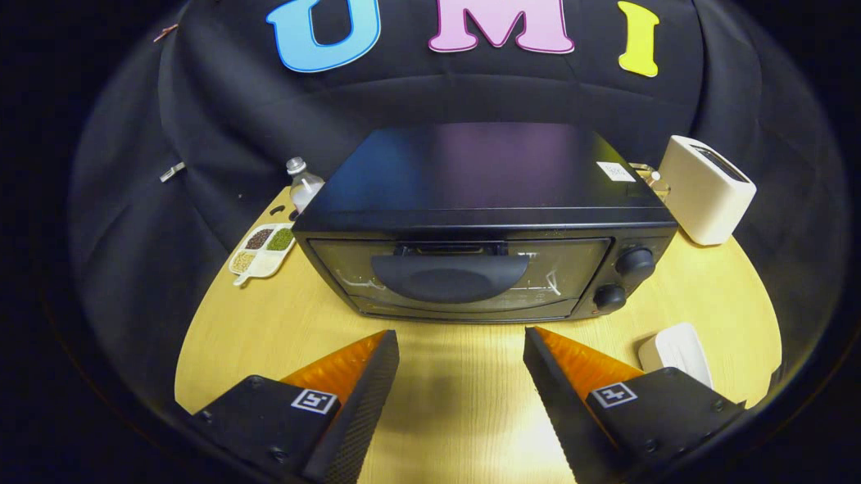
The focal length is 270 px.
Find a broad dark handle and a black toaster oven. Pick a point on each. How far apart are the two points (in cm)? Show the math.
Broad dark handle: pixel (432, 278), depth ≈ 18.0 cm
Black toaster oven: pixel (478, 221), depth ≈ 17.1 cm
Gap across the image ≈ 5.4 cm
Depth gap = 18.0 - 17.1 = 0.9 cm
Straight-line distance = √(gap across the image² + depth gap²) = √(5.4² + 0.9²) = 5.5 cm
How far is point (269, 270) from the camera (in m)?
0.374
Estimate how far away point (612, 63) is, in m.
0.509
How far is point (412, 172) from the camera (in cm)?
22.6
